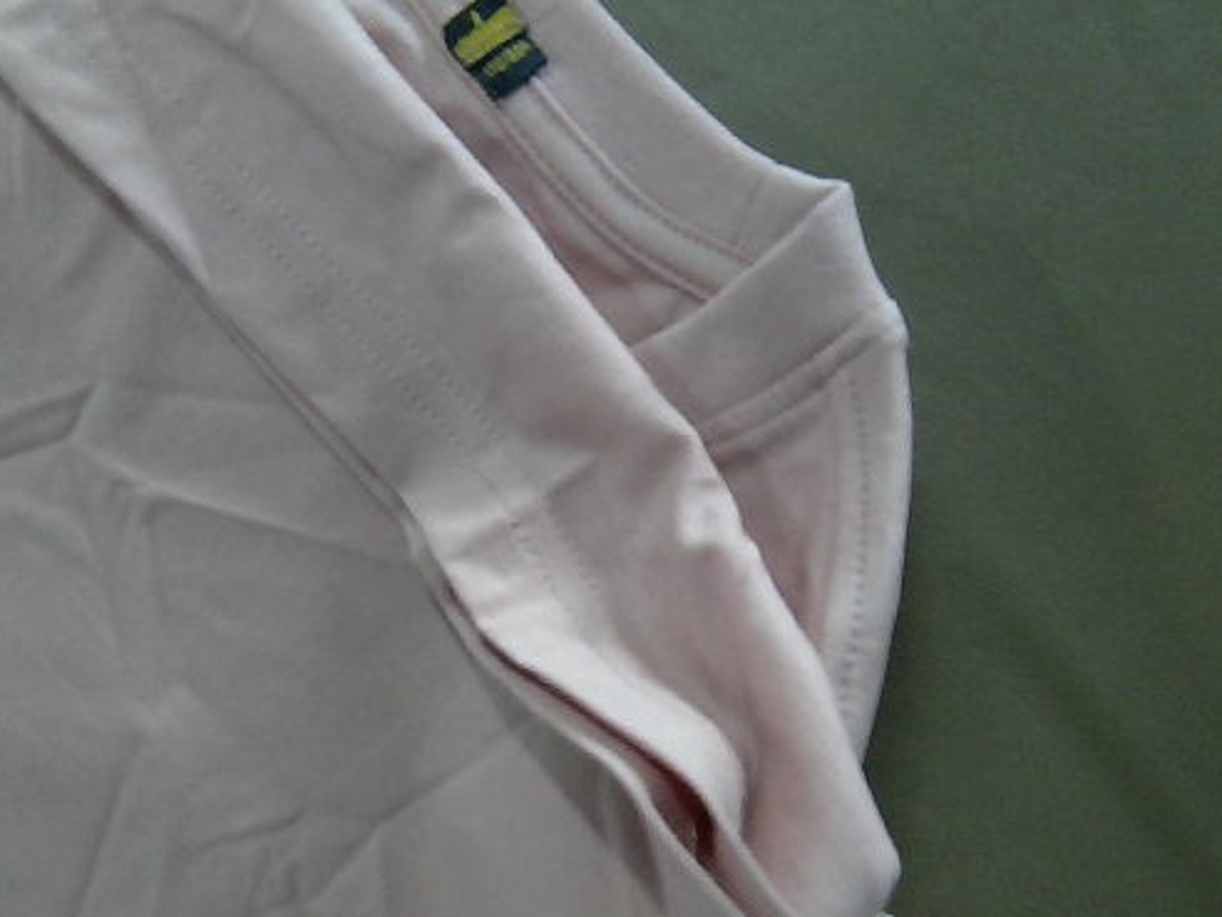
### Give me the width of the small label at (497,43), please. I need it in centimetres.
~1.2 centimetres

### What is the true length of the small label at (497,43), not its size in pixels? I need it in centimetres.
~1.7 centimetres

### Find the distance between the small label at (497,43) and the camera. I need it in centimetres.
~19.3 centimetres

